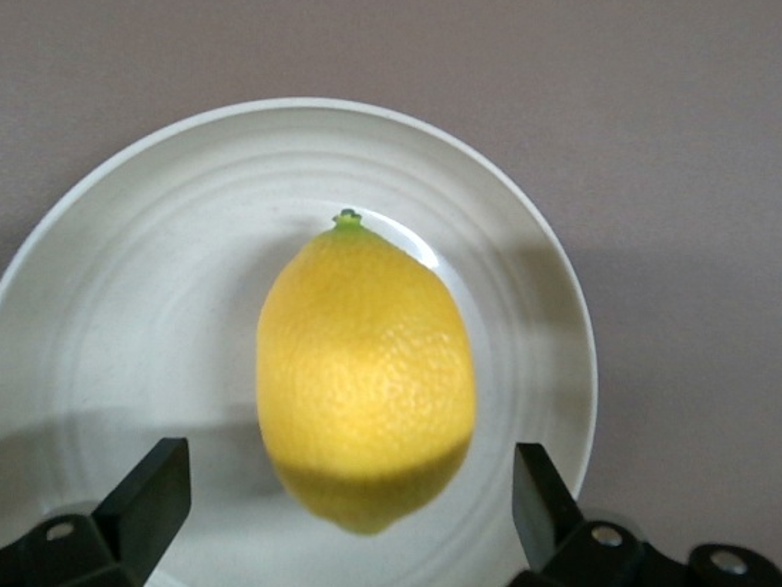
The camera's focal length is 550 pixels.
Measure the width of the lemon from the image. 6.9 cm
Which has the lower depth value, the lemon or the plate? the lemon
